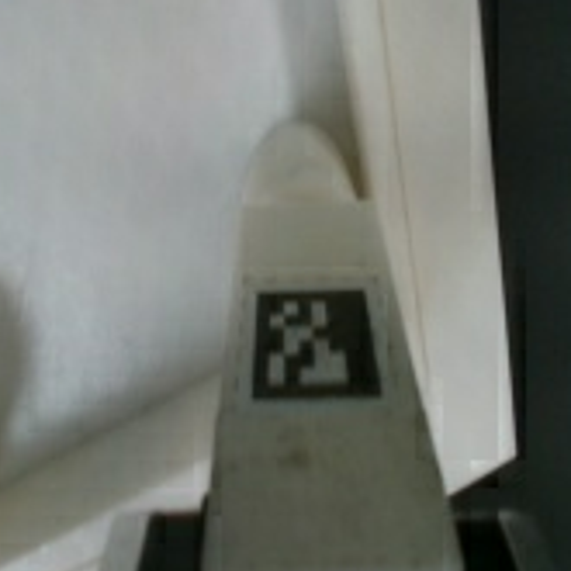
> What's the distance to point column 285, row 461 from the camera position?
Around 6.9 centimeters.
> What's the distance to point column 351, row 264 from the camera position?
Around 9.5 centimeters.
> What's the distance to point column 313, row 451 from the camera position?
Around 7.0 centimeters.
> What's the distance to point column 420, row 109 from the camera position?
Around 12.4 centimeters.
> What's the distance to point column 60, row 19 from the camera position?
Around 14.0 centimeters.
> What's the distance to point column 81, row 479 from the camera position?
Around 16.0 centimeters.
